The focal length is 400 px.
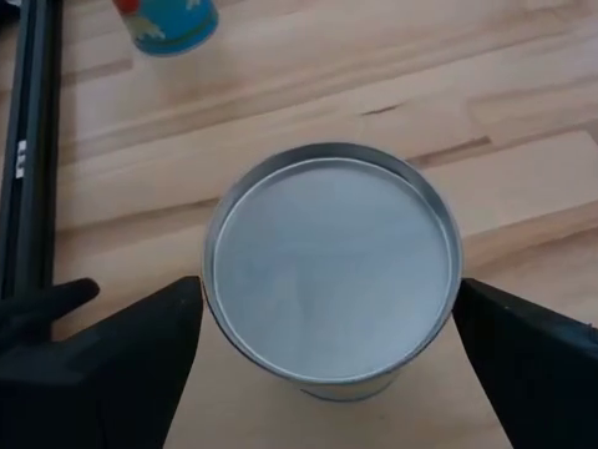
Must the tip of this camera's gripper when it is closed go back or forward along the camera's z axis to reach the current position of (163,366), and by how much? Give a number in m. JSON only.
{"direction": "back", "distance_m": 0.028}

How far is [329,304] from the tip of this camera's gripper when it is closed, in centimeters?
1.2

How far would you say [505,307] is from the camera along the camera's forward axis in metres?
0.085

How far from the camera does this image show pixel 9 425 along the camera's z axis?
0.043 metres

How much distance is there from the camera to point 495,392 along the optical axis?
8.8cm

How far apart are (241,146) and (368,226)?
159 millimetres

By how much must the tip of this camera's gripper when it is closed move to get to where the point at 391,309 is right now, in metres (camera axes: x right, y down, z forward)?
(0.012, 0.000, -0.013)

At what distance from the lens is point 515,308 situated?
84 millimetres

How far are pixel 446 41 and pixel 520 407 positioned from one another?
24.6 cm

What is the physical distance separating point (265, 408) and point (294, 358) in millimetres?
105

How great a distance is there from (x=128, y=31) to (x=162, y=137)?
0.094 m

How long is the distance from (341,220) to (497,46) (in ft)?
0.725

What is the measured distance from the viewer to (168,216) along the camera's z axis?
0.232 m

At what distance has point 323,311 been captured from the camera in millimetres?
97

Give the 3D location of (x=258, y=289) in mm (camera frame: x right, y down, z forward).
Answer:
(-10, 16, 100)

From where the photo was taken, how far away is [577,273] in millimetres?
192

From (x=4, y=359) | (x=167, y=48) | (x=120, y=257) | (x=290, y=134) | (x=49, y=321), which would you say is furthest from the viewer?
(x=167, y=48)

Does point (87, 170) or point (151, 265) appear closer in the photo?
point (151, 265)

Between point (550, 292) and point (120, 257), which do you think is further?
point (120, 257)

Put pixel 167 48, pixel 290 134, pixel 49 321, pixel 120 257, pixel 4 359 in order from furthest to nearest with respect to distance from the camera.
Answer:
1. pixel 167 48
2. pixel 290 134
3. pixel 120 257
4. pixel 49 321
5. pixel 4 359

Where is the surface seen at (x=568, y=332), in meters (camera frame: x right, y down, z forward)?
(0.049, 0.020, 0.073)

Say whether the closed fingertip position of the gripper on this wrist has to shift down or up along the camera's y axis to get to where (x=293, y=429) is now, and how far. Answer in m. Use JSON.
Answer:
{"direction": "down", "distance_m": 0.071}

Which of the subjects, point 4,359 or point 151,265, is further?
point 151,265

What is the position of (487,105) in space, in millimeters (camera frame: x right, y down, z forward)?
(112, -71, 239)

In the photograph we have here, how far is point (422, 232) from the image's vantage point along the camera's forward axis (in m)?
0.103

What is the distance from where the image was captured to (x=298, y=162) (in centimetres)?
11.2

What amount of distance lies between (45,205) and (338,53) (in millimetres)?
207
